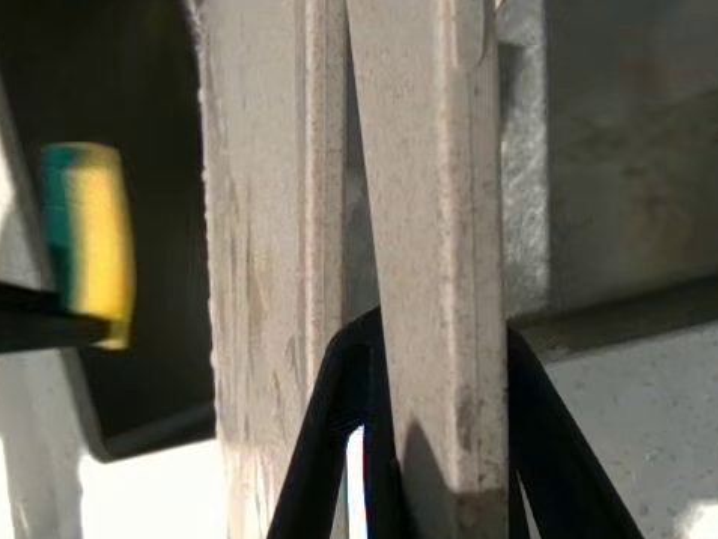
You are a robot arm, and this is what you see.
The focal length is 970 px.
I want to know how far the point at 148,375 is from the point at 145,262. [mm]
92 millimeters
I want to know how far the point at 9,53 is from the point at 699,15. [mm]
477 millimeters
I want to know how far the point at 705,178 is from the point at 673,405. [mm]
217 millimeters
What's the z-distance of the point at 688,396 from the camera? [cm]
44.1 centimeters
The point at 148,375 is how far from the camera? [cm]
74.2 centimeters
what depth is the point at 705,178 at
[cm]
61.3 centimeters
